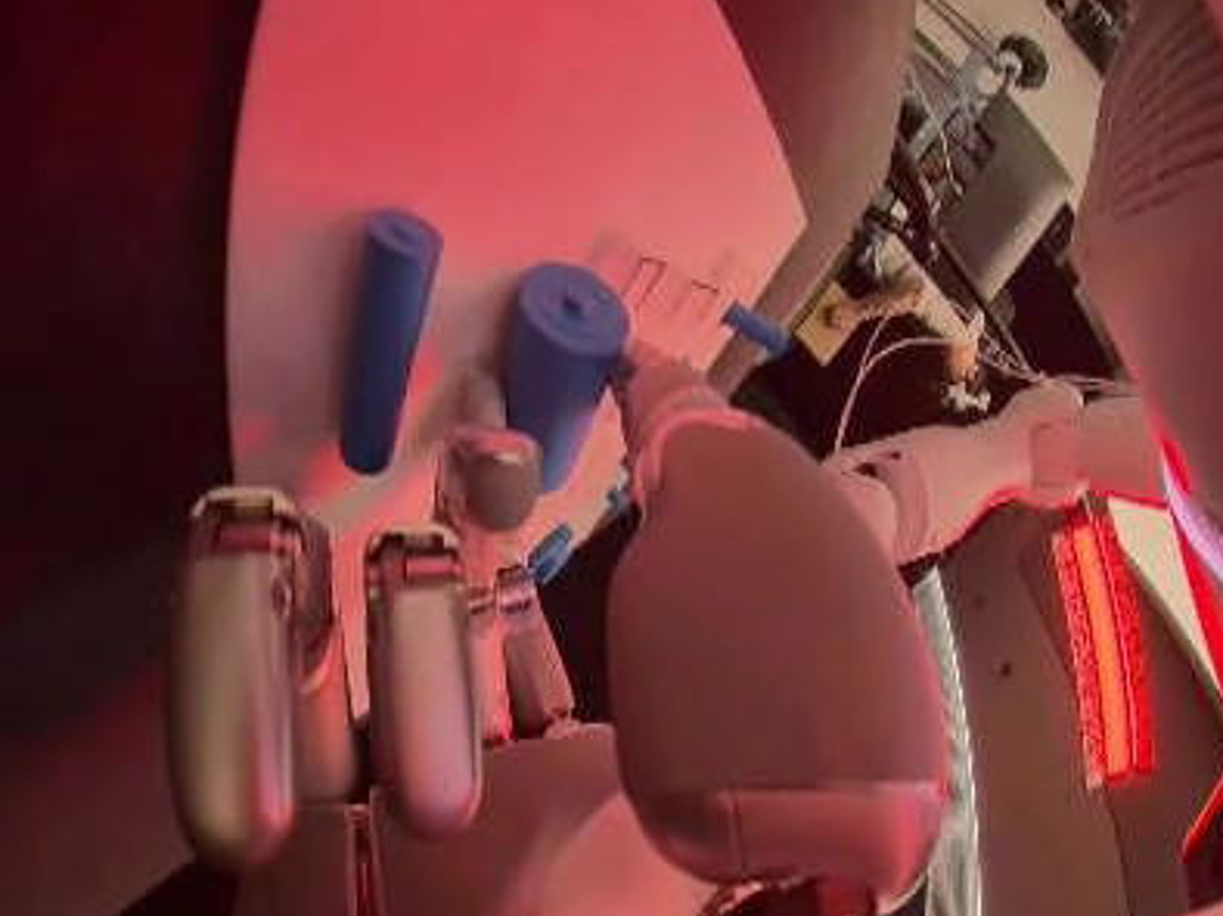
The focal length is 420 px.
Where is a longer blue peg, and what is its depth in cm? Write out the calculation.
Position in the image: (389, 333)
Endpoints: (364, 473), (407, 213)
Span in the image = √((407 − 364)² + (473 − 213)²) = 264 px
True span ≈ 4.8 cm
Depth = focal length × true span / span in the image = 420 × 4.8 / 264 = 7.6 cm
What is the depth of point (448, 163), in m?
0.073
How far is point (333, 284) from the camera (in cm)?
7.1
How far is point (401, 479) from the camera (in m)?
0.133
